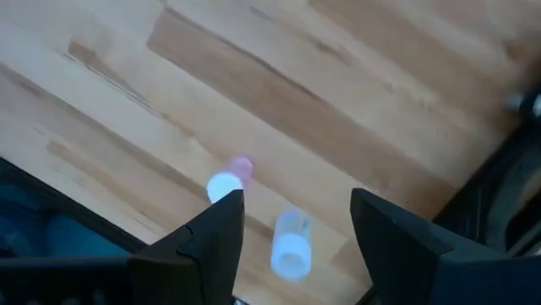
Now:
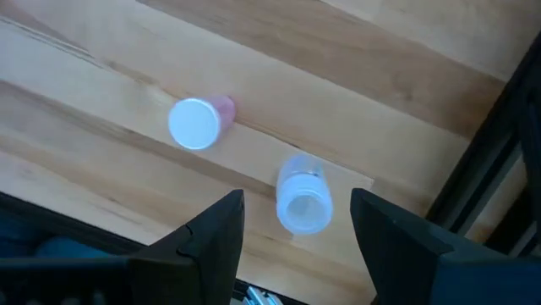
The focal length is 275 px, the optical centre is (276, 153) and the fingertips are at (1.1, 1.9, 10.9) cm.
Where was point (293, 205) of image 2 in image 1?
[282, 257]
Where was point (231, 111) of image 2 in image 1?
[249, 169]
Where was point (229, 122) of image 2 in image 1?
[247, 177]
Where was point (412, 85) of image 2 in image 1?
[389, 177]
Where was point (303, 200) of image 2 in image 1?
[290, 256]
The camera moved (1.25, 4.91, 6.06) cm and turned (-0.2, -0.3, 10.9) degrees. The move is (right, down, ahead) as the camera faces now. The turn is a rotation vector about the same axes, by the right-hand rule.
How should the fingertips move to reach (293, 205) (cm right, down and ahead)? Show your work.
Match in image 1: (282, 257)
Lens distortion: small
Corrected for the turn = (282, 257) rotated by (0.2, 0.3, -10.9) degrees = (303, 253)
Parallax in y = 253 - 205 = 48 px
Pixels from centre = 253 - 153 = 100 px
Depth = (focal length * move down - pixels from centre * move ahead) / parallax = (275 * 4.91 - 100 * 6.06) / 48 = (1350.25 - 606) / 48 = 744.25 / 48 = 15.5 cm
Right of the camera = (x - centre x) * depth / focal length = (293 - 276) * 15.5 / 275 = 1.0 cm
Down from the camera = (y - centre y) * depth / focal length = (205 - 153) * 15.5 / 275 = 2.9 cm
From the fingertips = (right, down, depth) - fingertips = (1.0, 2.9, 15.5) - (1.1, 1.9, 10.9) = (-0.1, 1.0, 4.6) cm
Between the fingers? no
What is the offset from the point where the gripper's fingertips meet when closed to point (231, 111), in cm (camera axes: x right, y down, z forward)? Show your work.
Match in image 1: (249, 169)
Lens distortion: small
Corrected for the turn = (249, 169) rotated by (0.2, 0.3, -10.9) degrees = (254, 173)
Parallax in y = 173 - 111 = 62 px
Pixels from centre = 173 - 153 = 20 px
Depth = (focal length * move down - pixels from centre * move ahead) / parallax = (275 * 4.91 - 20 * 6.06) / 62 = (1350.25 - 121.2) / 62 = 1229.05 / 62 = 19.8 cm
Right of the camera = (x - centre x) * depth / focal length = (231 - 276) * 19.8 / 275 = -3.2 cm
Down from the camera = (y - centre y) * depth / focal length = (111 - 153) * 19.8 / 275 = -3.0 cm
From the fingertips = (right, down, depth) - fingertips = (-3.2, -3.0, 19.8) - (1.1, 1.9, 10.9) = (-4.3, -4.9, 8.9) cm
Between the fingers? no
